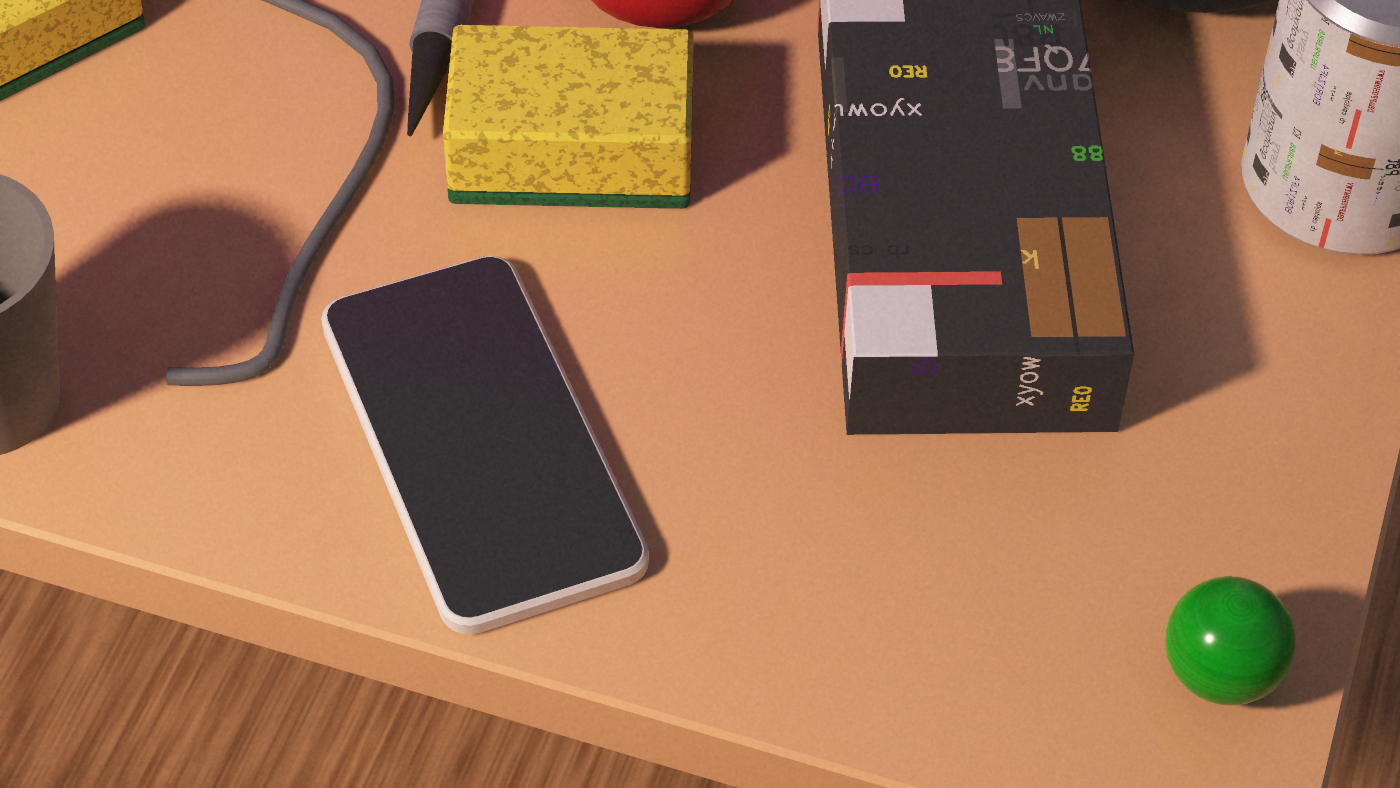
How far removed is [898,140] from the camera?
0.994 metres

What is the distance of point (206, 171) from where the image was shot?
3.408ft

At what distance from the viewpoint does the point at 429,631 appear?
918 mm

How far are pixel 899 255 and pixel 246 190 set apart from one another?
0.788 feet

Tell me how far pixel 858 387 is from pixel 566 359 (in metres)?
0.105

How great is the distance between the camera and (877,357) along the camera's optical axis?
0.936m

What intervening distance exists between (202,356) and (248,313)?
24 mm

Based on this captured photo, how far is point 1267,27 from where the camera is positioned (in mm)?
1092

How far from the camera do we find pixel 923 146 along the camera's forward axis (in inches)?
39.09

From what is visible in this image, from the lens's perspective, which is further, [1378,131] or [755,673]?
[1378,131]

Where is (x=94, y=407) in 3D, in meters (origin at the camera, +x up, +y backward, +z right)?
(-0.005, -0.971, -0.203)

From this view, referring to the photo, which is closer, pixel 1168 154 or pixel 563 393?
pixel 563 393

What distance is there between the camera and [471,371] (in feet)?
3.192

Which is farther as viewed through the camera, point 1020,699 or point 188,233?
point 188,233

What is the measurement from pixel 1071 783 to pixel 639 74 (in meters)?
0.300

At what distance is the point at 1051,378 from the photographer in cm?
94.7

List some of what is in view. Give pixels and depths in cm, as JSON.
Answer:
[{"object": "ball", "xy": [1230, 640], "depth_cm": 87.6}, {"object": "sponge", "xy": [569, 116], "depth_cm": 100.8}]

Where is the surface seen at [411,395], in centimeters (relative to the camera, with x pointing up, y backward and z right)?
(-0.1, -96.6, -9.6)
